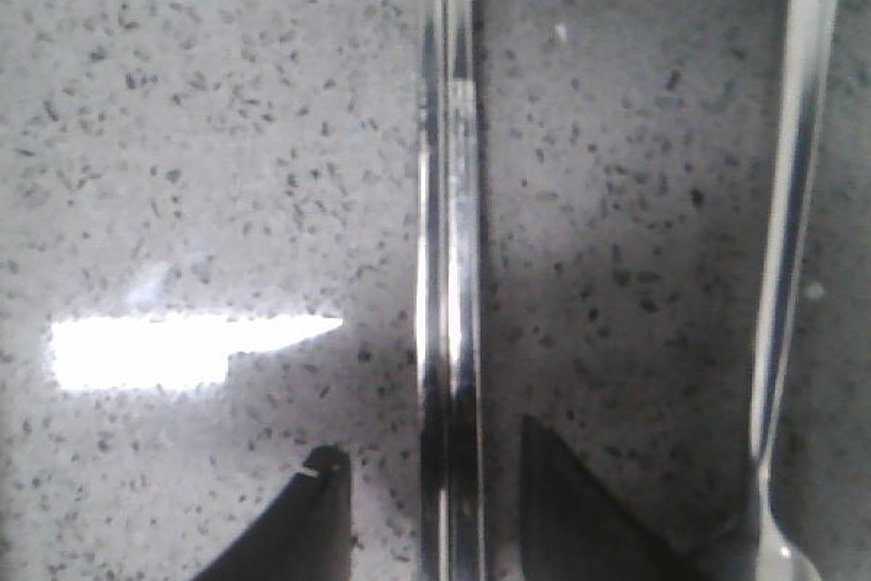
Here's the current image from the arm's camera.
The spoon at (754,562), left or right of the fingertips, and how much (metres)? 0.059 to the right
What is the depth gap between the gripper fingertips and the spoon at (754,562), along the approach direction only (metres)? 0.012
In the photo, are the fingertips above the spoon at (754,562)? yes
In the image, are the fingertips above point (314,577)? yes
